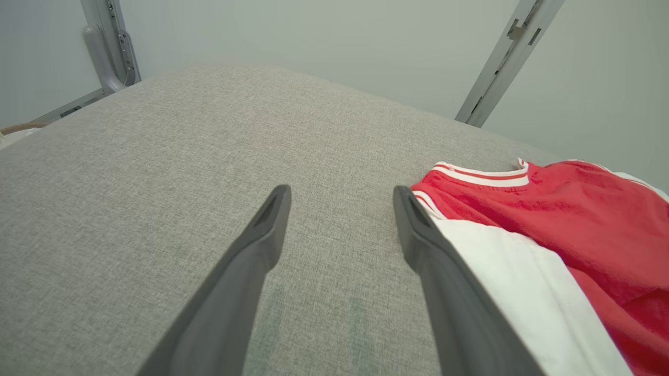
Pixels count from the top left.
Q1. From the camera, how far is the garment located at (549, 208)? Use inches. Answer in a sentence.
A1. In camera coordinates, the garment located at (549, 208) has a depth of 8.2in.

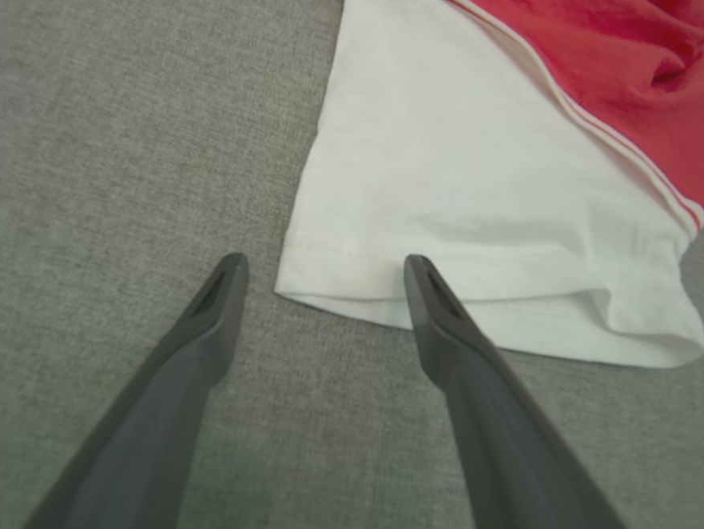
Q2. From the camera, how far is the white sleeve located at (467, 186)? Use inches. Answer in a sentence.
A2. In camera coordinates, the white sleeve located at (467, 186) has a depth of 4.9in.

